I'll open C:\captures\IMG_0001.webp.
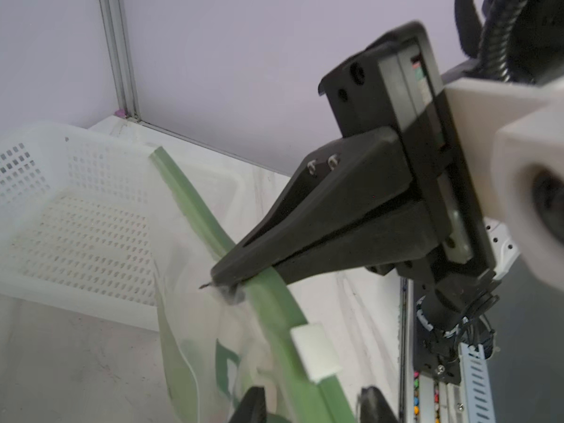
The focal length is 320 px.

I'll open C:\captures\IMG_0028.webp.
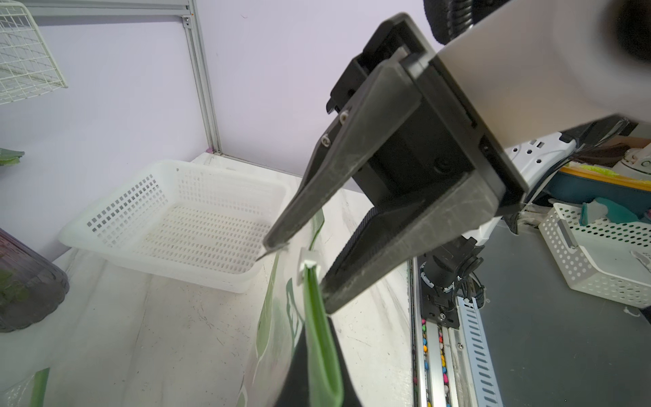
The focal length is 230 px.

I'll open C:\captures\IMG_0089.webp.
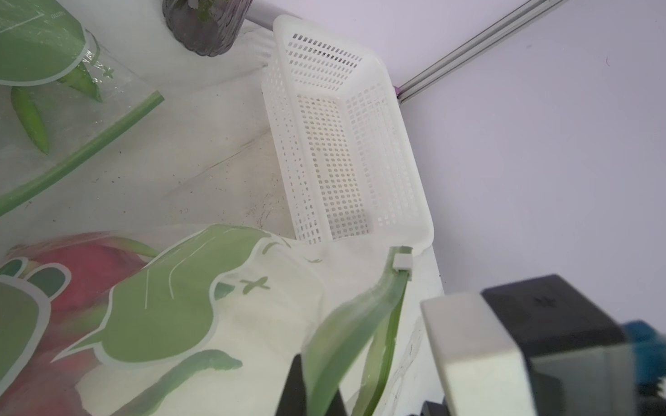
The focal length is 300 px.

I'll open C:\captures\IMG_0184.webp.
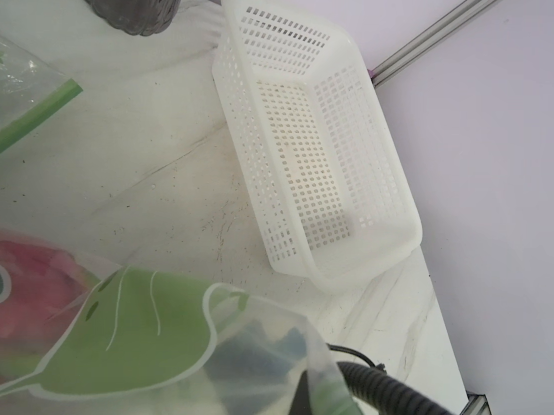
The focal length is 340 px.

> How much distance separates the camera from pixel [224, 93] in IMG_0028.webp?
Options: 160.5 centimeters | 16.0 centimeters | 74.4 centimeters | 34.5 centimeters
74.4 centimeters
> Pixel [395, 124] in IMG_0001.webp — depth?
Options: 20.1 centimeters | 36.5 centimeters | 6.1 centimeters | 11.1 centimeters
11.1 centimeters
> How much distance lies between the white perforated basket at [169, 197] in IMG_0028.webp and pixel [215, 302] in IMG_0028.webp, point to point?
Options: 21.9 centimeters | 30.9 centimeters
30.9 centimeters
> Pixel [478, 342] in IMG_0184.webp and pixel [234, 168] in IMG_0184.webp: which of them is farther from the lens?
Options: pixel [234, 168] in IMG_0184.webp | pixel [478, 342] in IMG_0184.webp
pixel [478, 342] in IMG_0184.webp
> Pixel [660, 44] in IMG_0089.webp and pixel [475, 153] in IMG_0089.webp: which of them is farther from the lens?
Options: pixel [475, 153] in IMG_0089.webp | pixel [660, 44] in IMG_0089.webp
pixel [475, 153] in IMG_0089.webp
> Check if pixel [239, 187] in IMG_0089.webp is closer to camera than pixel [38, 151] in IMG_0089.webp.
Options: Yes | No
No
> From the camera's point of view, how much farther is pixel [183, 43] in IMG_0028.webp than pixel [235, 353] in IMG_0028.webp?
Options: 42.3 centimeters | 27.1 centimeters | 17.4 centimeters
27.1 centimeters
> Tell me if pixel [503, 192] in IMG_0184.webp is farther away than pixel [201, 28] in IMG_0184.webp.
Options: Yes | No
Yes
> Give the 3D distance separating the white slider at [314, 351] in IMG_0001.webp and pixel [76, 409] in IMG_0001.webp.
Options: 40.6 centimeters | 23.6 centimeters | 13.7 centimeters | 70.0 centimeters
40.6 centimeters
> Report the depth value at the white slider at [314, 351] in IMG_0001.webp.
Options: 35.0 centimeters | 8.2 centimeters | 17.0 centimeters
8.2 centimeters
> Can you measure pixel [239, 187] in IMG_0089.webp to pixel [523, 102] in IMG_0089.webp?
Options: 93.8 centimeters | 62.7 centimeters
62.7 centimeters
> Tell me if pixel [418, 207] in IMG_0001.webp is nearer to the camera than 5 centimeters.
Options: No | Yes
No
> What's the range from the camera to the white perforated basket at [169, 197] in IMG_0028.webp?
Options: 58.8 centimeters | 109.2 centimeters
58.8 centimeters
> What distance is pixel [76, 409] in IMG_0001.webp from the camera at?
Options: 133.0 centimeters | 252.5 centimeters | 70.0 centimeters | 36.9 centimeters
36.9 centimeters
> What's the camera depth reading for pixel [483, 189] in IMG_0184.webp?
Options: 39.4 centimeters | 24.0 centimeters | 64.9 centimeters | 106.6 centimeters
64.9 centimeters
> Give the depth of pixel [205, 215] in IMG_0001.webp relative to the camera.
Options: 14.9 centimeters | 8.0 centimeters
14.9 centimeters
